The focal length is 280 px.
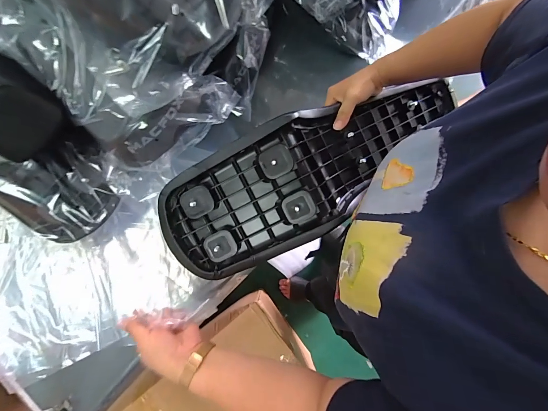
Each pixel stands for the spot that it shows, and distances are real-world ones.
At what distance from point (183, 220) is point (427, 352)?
0.371 metres

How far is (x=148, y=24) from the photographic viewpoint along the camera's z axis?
0.394 m

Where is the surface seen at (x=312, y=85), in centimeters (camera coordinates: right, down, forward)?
(11.5, -36.3, 83.7)

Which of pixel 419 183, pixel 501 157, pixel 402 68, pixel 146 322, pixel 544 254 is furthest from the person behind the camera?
pixel 402 68

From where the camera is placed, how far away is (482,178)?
223mm

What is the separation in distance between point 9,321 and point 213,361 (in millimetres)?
431

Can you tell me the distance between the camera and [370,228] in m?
0.293

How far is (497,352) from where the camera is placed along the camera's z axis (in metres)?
0.159

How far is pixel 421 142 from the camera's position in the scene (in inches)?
11.40

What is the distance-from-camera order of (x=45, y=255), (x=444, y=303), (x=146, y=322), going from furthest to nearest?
(x=45, y=255)
(x=146, y=322)
(x=444, y=303)

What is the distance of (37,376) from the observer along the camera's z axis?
0.483 metres

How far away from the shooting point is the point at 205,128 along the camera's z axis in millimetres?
452

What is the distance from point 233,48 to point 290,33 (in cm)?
24.4

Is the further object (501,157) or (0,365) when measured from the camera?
(0,365)

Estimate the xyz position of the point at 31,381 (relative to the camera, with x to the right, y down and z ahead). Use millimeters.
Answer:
(-422, 306, 482)

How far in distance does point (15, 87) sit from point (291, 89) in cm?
67.1

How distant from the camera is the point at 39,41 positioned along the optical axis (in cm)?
44.3

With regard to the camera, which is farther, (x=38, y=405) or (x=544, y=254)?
(x=38, y=405)

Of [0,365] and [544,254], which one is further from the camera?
[0,365]

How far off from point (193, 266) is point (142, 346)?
126 mm

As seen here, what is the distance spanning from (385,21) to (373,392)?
0.694 meters

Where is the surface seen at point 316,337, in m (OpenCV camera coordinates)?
(0.179, 0.555, 1.164)

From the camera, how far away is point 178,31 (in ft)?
1.316
